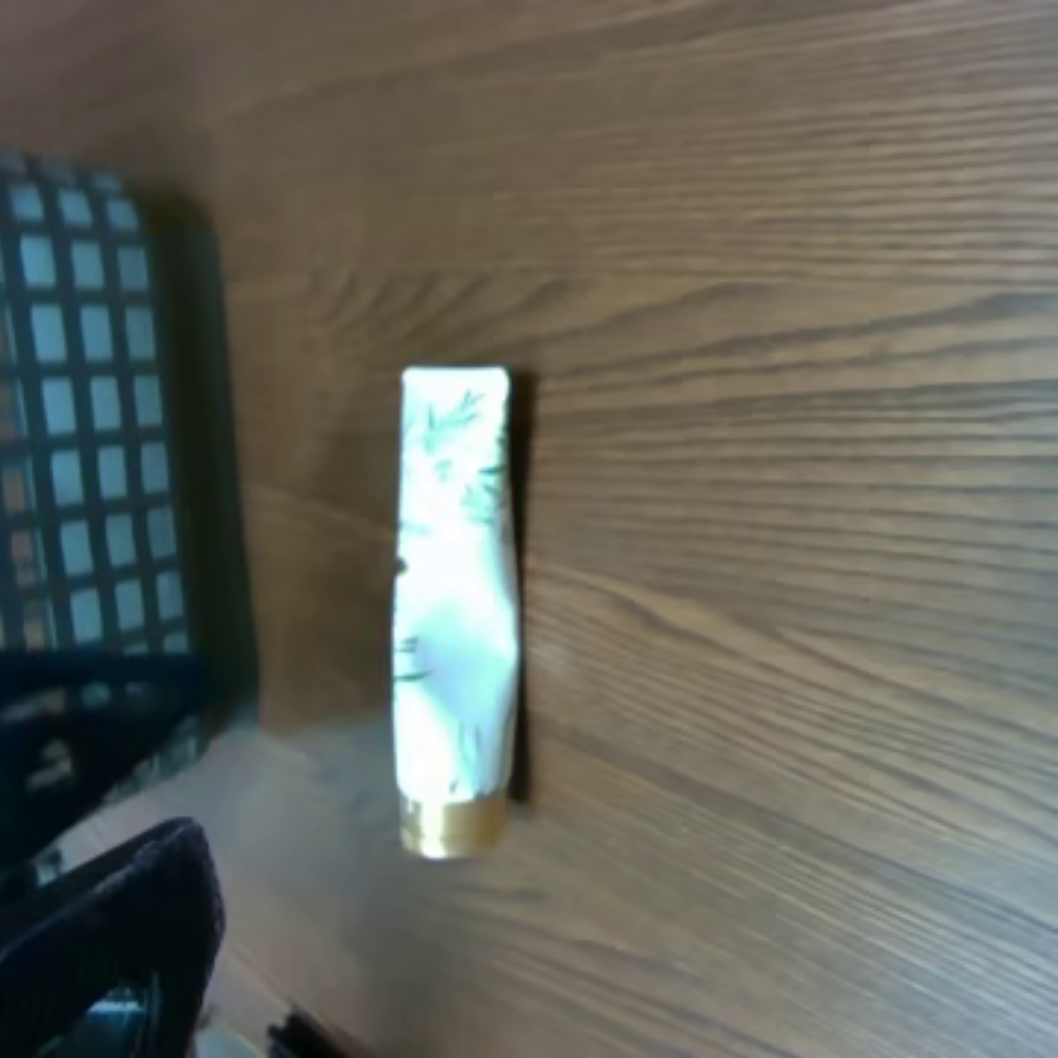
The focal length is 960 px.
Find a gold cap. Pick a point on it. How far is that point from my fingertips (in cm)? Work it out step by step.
Where the fingertips would meet: at (670, 875), depth ≈ 9.5 cm
Gold cap: at (451, 827), depth ≈ 41.3 cm
Forward = object depth − fingertip depth = 41.3 − 9.5 = 31.8 cm
Right of the fingertips ≈ -9.6 cm
Down from the fingertips ≈ 9.7 cm
Total distance = √(forward² + right² + down²) = √(31.8² + (-9.6)² + 9.7²) = 34.6 cm
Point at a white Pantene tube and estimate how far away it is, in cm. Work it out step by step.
Position in the image: (456, 571)
Edge pixels: (456, 368), (456, 856)
Apparent span = 856 − 368 = 488 px
Actual span ≈ 21.1 cm
Distance from the camera = focal length × actual span / apparent span = 960 × 21.1 / 488 = 41.5 cm
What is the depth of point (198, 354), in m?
0.547
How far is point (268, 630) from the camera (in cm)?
58.0
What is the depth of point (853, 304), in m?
0.306
